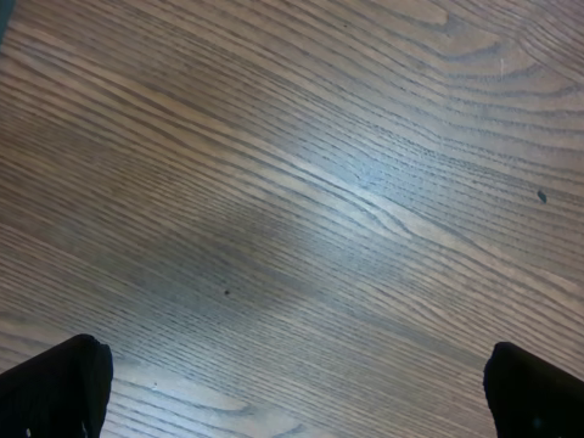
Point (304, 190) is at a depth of 25.1 centimetres.
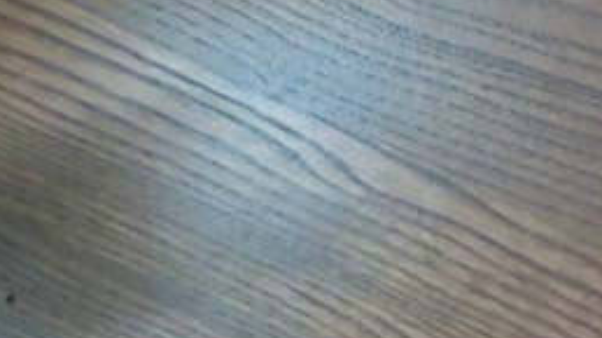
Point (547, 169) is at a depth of 29.1 centimetres.
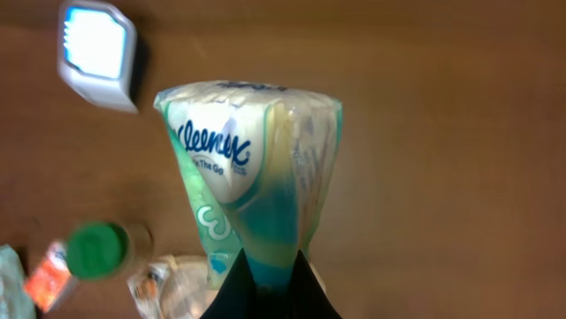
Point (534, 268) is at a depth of 39.1 centimetres.
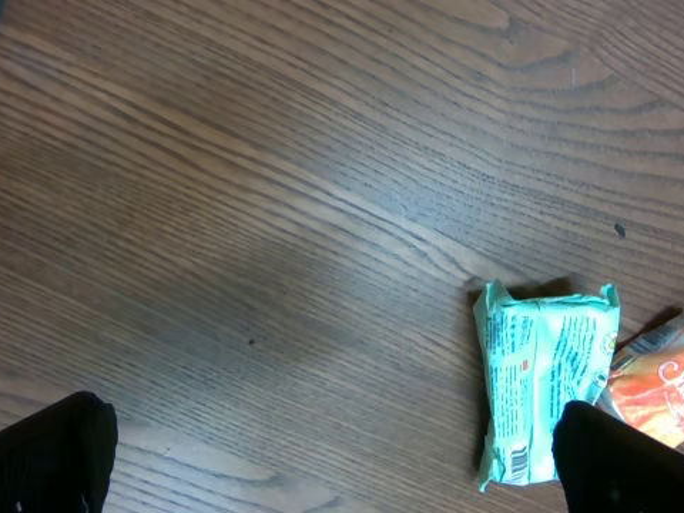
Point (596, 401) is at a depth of 26.0 centimetres.
